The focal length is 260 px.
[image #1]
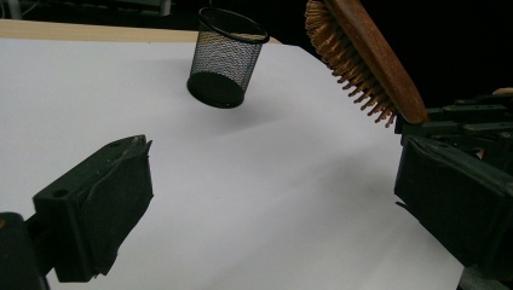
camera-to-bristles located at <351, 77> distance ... 20.3cm
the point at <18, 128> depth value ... 22.6cm
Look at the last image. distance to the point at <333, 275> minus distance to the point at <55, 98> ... -3.9cm
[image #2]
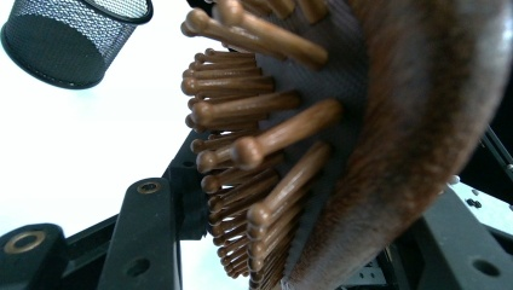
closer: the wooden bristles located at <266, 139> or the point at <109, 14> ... the wooden bristles located at <266, 139>
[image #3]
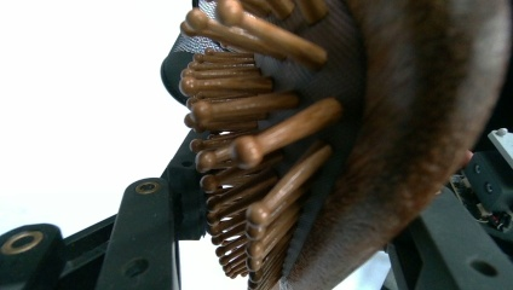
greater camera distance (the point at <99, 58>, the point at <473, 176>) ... the point at <99, 58>
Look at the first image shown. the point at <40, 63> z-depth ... 29.7cm
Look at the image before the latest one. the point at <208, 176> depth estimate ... 7.7cm
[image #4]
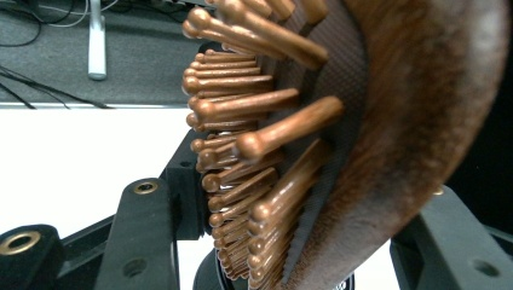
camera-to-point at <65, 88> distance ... 108.8cm
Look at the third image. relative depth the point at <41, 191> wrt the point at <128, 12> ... -12.1cm
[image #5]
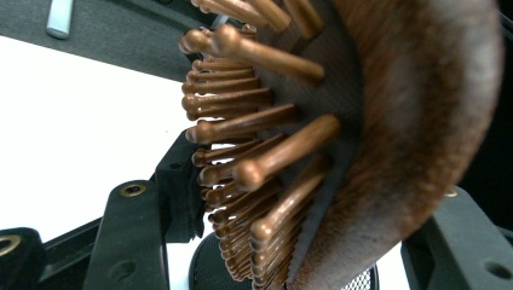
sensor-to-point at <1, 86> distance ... 20.4cm
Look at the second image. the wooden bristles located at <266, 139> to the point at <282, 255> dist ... 5.1cm
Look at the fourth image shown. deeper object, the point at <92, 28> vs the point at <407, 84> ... the point at <92, 28>
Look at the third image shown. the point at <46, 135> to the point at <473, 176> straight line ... 35.5cm
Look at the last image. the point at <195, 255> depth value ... 19.9cm
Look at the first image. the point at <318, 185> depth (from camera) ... 30.9cm
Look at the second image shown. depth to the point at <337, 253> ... 6.7cm
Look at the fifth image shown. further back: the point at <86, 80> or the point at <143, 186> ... the point at <86, 80>
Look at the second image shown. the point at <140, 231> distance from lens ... 6.0cm
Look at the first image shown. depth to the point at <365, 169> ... 36.7cm
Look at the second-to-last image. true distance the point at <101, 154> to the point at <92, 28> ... 137.6cm
